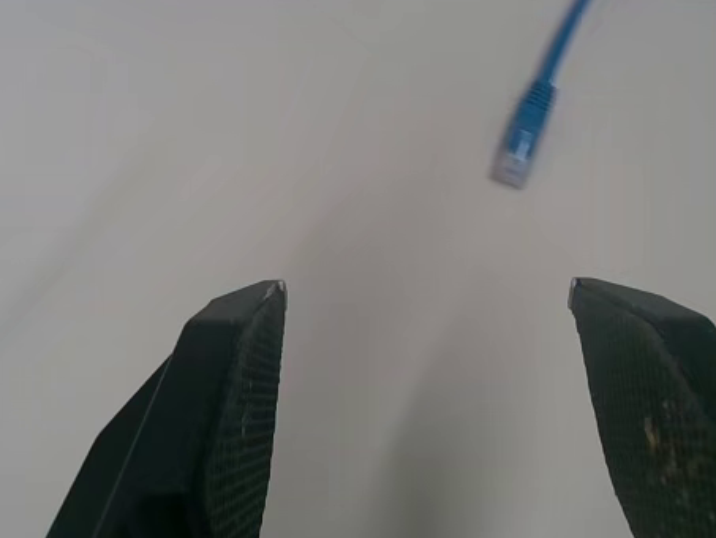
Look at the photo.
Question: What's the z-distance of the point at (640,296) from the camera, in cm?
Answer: Close to 8.7cm.

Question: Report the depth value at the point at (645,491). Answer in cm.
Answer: Roughly 7.6cm.

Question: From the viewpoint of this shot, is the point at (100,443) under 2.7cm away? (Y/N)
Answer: N

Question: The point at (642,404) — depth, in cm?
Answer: Looks like 7.6cm.

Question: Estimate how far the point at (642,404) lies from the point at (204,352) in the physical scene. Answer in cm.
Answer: I get 5.3cm.

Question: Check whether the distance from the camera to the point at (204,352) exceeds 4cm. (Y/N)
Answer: Y

